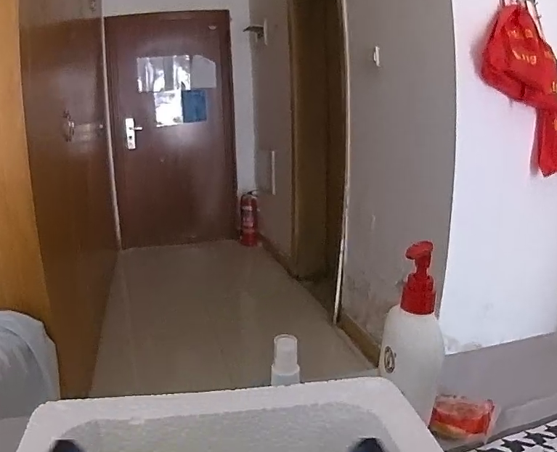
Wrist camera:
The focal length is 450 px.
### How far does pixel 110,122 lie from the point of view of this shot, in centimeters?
343.1 centimeters.

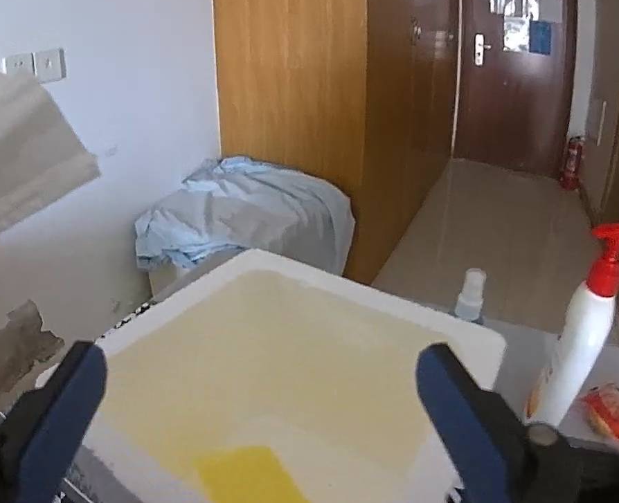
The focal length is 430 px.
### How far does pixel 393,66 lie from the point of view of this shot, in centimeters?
151.0 centimeters.

